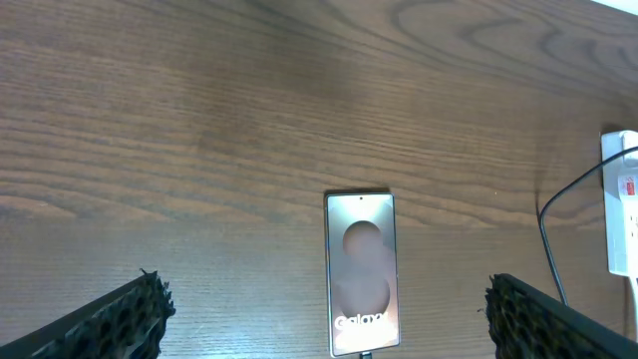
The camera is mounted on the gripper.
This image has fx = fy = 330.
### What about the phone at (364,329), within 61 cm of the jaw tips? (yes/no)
Yes

